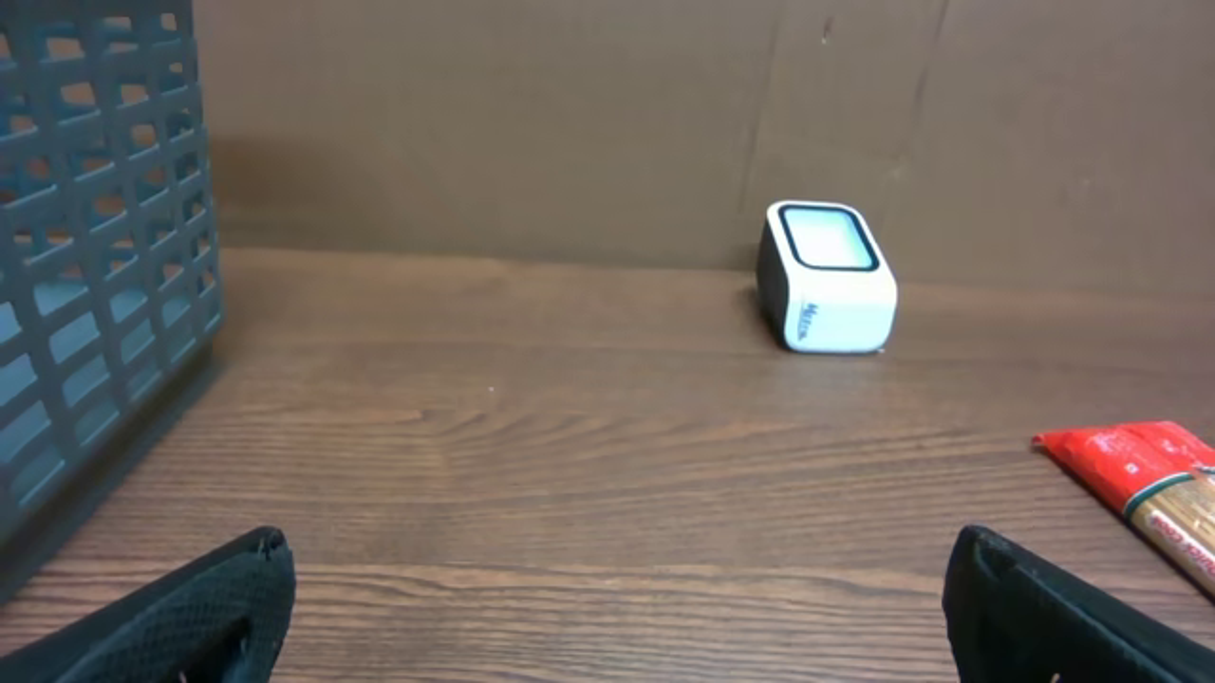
1. After turning the printed photo 180 degrees, which side of the white barcode scanner is the long orange-ended pasta packet at (1145, 463) on, right or left?
(a) left (b) right
a
2. If a push sent the white barcode scanner sliding toward the long orange-ended pasta packet at (1145, 463), which direction would it head from the camera's viewpoint, right or left?
(a) right (b) left
a
